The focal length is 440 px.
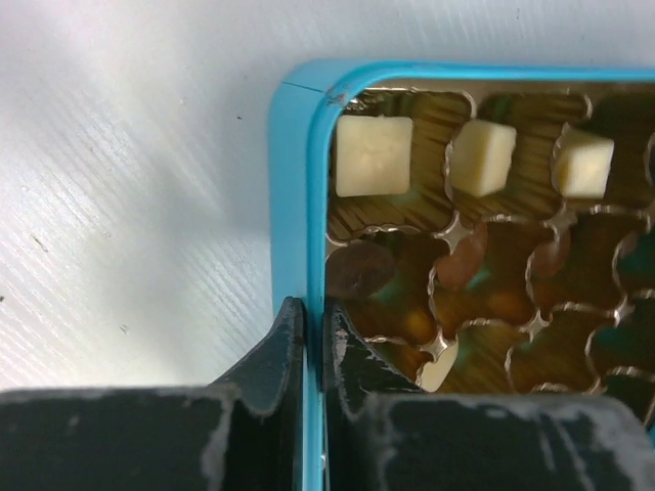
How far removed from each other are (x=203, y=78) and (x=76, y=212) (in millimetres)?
62

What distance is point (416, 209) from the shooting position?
0.167 m

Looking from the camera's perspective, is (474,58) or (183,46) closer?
(183,46)

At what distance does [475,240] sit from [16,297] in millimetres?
171

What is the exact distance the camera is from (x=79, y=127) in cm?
13.8

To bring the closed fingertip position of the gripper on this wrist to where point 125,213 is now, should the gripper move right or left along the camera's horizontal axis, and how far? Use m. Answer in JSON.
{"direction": "left", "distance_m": 0.066}

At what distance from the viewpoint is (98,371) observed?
17.3 centimetres

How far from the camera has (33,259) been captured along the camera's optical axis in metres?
0.149

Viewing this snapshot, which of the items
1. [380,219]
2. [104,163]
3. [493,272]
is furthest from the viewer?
[493,272]

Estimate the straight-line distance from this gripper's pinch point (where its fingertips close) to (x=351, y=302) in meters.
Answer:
0.027

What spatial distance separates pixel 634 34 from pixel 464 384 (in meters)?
0.169

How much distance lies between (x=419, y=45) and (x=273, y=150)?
68 mm

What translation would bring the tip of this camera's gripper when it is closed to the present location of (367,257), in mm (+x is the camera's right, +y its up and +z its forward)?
(19, 15, 18)

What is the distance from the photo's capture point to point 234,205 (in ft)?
0.539

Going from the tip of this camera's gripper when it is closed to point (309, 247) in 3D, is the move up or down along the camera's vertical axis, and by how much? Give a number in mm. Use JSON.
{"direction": "up", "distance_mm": 19}

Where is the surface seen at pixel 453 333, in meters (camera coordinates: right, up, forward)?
(0.052, -0.036, 0.182)

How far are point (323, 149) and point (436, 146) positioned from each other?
67mm

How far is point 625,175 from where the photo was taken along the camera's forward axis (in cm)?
17.3

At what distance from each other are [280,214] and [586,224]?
130 millimetres

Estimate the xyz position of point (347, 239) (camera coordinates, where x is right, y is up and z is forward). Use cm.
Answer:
(0.7, 0.2, 16.4)

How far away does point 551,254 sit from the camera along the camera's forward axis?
0.612 feet

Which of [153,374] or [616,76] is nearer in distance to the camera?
[616,76]

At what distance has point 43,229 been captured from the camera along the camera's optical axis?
146 millimetres

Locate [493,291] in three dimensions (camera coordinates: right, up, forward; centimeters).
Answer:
(7.1, -1.9, 18.9)

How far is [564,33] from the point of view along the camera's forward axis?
180 millimetres

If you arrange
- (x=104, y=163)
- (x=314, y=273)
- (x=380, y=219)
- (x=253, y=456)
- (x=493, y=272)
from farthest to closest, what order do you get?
(x=493, y=272), (x=380, y=219), (x=104, y=163), (x=314, y=273), (x=253, y=456)

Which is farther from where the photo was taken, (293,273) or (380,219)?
(380,219)
